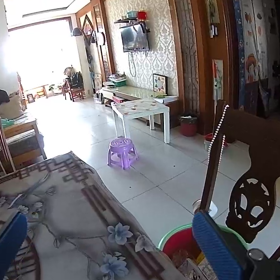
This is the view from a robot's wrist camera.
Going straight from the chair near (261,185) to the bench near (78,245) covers 51.5 cm.
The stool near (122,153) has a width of 30.2 cm.
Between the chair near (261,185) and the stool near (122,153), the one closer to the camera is the chair.
